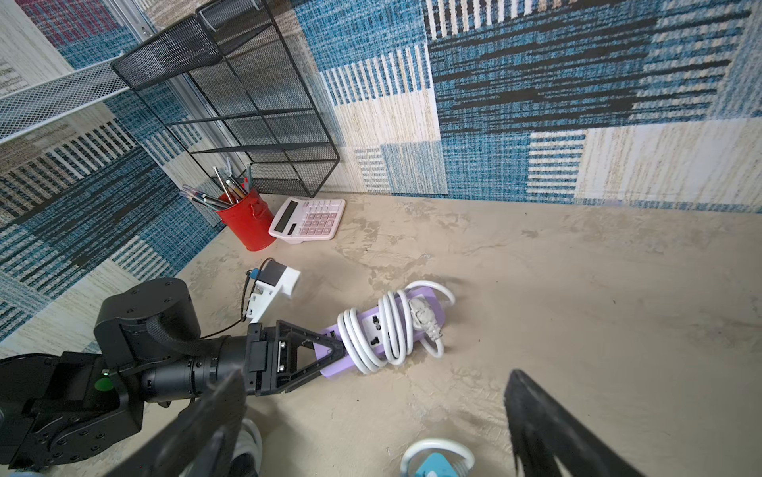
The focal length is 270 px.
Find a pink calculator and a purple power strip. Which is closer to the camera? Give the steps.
Pink calculator: pixel (305, 221), depth ~ 59.6 cm
Purple power strip: pixel (345, 363), depth ~ 31.0 cm
Compare the depths: 31.0 < 59.6
Closer to the camera: purple power strip
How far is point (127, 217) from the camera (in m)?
0.631
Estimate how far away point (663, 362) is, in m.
0.263
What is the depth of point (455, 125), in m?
0.457
